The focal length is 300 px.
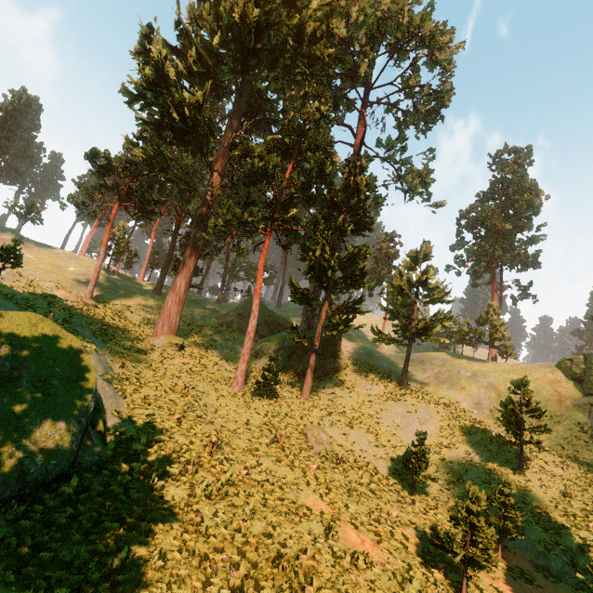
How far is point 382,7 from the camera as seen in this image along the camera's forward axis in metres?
28.8

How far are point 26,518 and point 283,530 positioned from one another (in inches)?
299

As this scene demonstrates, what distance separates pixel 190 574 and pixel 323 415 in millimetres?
16284

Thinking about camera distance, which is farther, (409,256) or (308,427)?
(409,256)

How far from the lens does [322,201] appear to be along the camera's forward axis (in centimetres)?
2862

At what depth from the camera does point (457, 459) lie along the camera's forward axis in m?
21.2

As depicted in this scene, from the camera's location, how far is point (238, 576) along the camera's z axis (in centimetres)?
829

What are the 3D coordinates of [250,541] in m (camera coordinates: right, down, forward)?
(-1.50, 8.01, 9.71)

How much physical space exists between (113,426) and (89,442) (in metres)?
2.24

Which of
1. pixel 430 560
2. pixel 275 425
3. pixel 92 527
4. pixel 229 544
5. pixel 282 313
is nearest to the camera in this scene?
pixel 92 527

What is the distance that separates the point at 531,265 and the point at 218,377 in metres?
54.7

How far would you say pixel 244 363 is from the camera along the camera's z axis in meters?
23.6

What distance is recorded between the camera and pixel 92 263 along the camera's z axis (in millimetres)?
50576

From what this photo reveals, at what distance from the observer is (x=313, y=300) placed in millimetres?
27515

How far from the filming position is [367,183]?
28.7 m

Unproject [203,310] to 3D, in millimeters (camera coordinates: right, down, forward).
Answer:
(-13582, 2136, 43283)

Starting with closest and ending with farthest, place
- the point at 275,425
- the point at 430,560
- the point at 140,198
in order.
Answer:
the point at 430,560
the point at 275,425
the point at 140,198

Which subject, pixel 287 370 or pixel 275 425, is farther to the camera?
pixel 287 370

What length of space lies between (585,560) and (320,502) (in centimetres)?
1317

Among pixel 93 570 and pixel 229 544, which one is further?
pixel 229 544

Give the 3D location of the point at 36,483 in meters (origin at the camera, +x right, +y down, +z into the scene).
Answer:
(-7.53, 5.44, 8.62)

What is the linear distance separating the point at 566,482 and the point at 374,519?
1604cm

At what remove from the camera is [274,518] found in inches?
432
